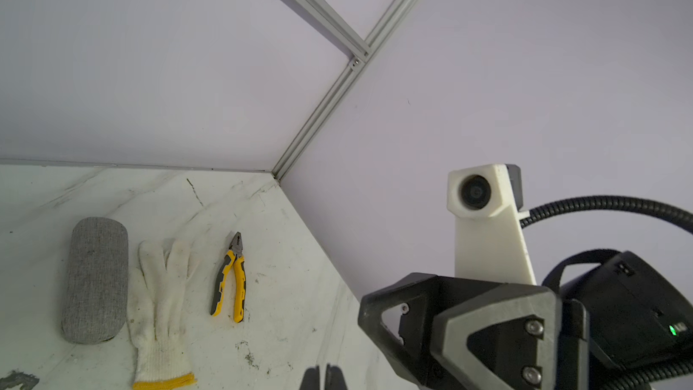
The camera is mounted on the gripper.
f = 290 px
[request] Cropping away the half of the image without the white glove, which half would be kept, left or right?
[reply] Left.
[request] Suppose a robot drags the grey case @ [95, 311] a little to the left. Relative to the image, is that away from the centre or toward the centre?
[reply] Away from the centre.
